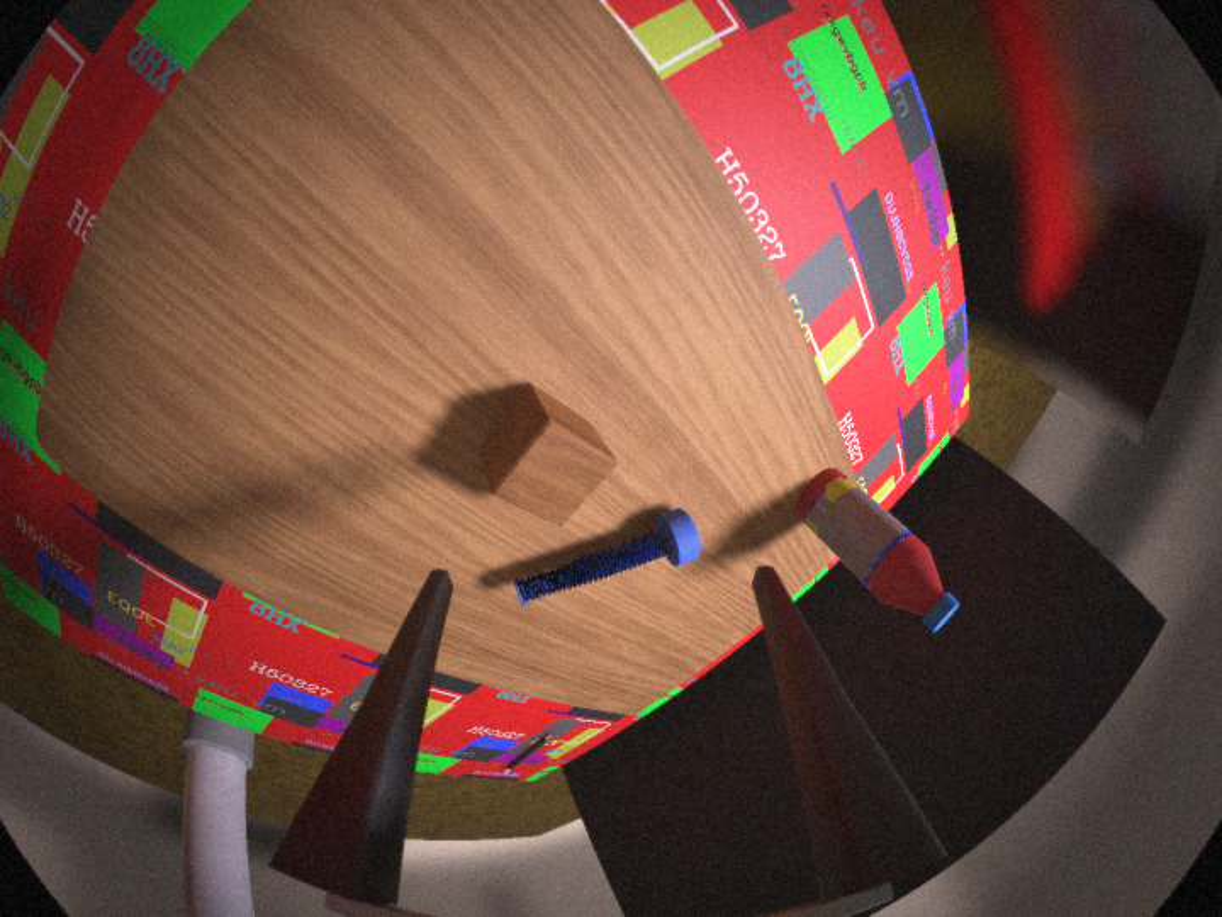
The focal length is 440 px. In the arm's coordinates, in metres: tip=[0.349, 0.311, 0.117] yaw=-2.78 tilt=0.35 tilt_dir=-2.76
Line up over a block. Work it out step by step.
Block: pixel (543, 457)
Going straight down, the gripper lands at: (550, 471)
Error right in the picture ≈ -0.002 m
Error up in the picture ≈ 0.008 m
Picture right, in the arm's axes = (cos(yaw), sin(yaw)) = (cos(-2.78), sin(-2.78)) = (-0.935, -0.354)
Picture up, in the arm's axes = (-sin(yaw), cos(yaw)) = (0.354, -0.935)
Move = error right × picture right + error up × picture up = -0.002 × (-0.935, -0.354) + 0.008 × (0.354, -0.935) = (0.005, -0.007) m
New position = tip + move = (0.349, 0.311) + (0.005, -0.007) = (0.354, 0.304) m
Length of the move = √(0.005² + (-0.007)²) = 0.009 m
Lined up to begin with (within 0.02 m)? 0.009 < 0.02, so yes
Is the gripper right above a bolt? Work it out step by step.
Bolt: pixel (633, 552)
Going straight down, the gripper lands at: (550, 471)
Error right in the picture ≈ 0.054 m
Error up in the picture ≈ -0.093 m
Picture right, in the arm's axes = (cos(yaw), sin(yaw)) = (cos(-2.78), sin(-2.78)) = (-0.935, -0.354)
Picture up, in the arm's axes = (-sin(yaw), cos(yaw)) = (0.354, -0.935)
Move = error right × picture right + error up × picture up = 0.054 × (-0.935, -0.354) + (-0.093) × (0.354, -0.935) = (-0.083, 0.068) m
New position = tip + move = (0.349, 0.311) + (-0.083, 0.068) = (0.266, 0.379) m
Length of the move = √((-0.083)² + 0.068²) = 0.107 m
Lined up (within 0.02 m)? 0.107 ≥ 0.02, so no
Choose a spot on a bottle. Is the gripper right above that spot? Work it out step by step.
Bottle: pixel (874, 547)
Going straight down, the gripper lands at: (550, 471)
Error right in the picture ≈ 0.232 m
Error up in the picture ≈ -0.106 m
Picture right, in the arm's axes = (cos(yaw), sin(yaw)) = (cos(-2.78), sin(-2.78)) = (-0.935, -0.354)
Picture up, in the arm's axes = (-sin(yaw), cos(yaw)) = (0.354, -0.935)
Move = error right × picture right + error up × picture up = 0.232 × (-0.935, -0.354) + (-0.106) × (0.354, -0.935) = (-0.254, 0.017) m
New position = tip + move = (0.349, 0.311) + (-0.254, 0.017) = (0.095, 0.328) m
Length of the move = √((-0.254)² + 0.017²) = 0.255 m
Lined up (within 0.02 m)? 0.255 ≥ 0.02, so no
